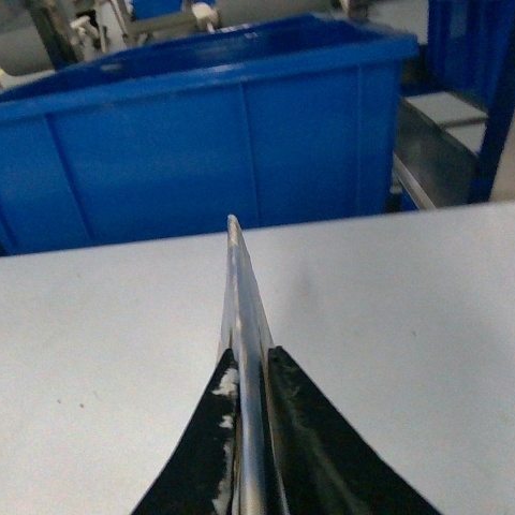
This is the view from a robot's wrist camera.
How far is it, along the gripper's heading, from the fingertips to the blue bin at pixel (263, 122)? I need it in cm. 32.8cm
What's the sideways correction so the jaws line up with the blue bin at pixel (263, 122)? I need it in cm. right: 3.6cm
